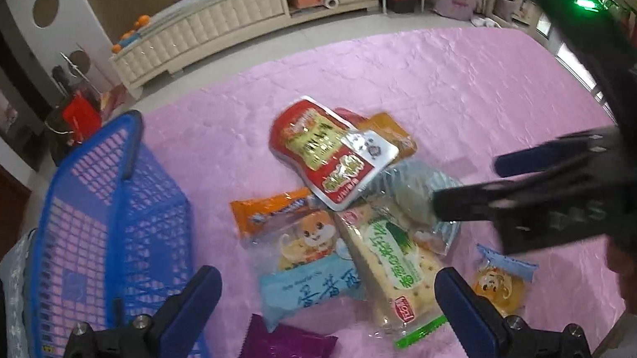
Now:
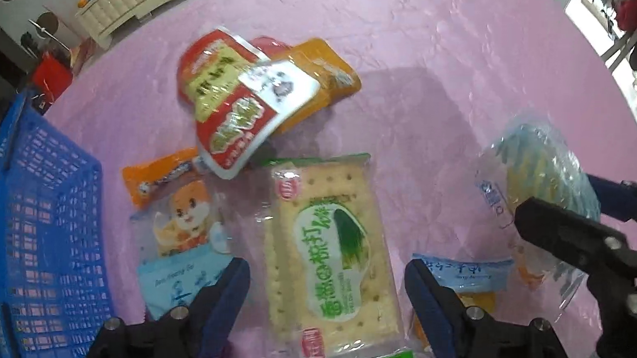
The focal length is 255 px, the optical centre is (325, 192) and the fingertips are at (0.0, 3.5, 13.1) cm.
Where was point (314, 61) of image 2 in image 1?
[385, 130]
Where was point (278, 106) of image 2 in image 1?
[373, 162]
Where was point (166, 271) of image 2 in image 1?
[293, 279]
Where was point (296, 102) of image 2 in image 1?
[385, 160]
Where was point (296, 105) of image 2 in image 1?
[385, 160]
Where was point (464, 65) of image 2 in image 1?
[483, 126]
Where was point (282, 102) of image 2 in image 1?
[376, 159]
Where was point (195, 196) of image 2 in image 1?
[322, 221]
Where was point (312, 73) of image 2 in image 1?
[388, 139]
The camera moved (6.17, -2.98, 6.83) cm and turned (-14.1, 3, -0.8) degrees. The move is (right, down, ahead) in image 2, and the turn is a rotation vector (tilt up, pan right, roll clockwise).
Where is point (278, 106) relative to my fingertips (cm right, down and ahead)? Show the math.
Match in image 1: (373, 162)
Lens distortion: small
With the camera's turn undone = (373, 162) rotated by (14.1, -3, 0.8) degrees = (363, 96)
Shift in x = 363 - 278 = 85 px
Pixels from centre = 363 - 325 = 38 px
Depth = (focal length · move right - pixels from centre · move ahead) / shift = (255 · 6.17 - 38 · 6.83) / 85 = (1573.35 - 259.54) / 85 = 1313.81 / 85 = 15.5 cm
Right of the camera ≈ -3.0 cm
Down from the camera ≈ -5.5 cm
From the fingertips = (right, down, depth) - fingertips = (-3.0, -5.5, 15.5) - (0.0, 3.5, 13.1) = (-3.0, -9.0, 2.4) cm
If I closed now, would that point be between the fingertips? no
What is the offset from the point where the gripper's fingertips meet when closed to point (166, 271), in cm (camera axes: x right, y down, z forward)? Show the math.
Match in image 1: (293, 279)
Lens distortion: too large to triangulate
Depth by eye ≈ 12.7 cm
Right of the camera ≈ -9.7 cm
Down from the camera ≈ 4.8 cm
From the fingertips = (right, down, depth) - fingertips = (-9.7, 4.8, 12.7) - (0.0, 3.5, 13.1) = (-9.7, 1.3, -0.4) cm
If I closed now, would that point be between the fingertips? no
